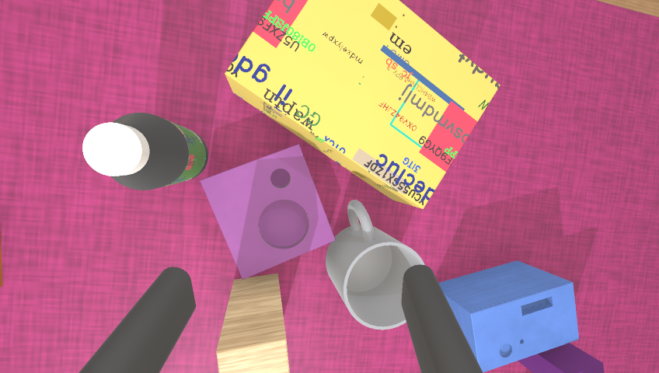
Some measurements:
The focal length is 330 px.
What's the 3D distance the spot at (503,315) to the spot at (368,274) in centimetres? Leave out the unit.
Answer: 14.2
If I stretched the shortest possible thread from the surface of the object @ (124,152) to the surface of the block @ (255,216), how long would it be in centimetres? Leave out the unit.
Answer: 0.8
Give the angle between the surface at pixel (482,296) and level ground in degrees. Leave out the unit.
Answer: 90
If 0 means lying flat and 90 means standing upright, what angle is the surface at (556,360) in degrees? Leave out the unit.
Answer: 90
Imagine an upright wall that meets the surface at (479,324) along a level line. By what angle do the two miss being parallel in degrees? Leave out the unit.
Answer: 90
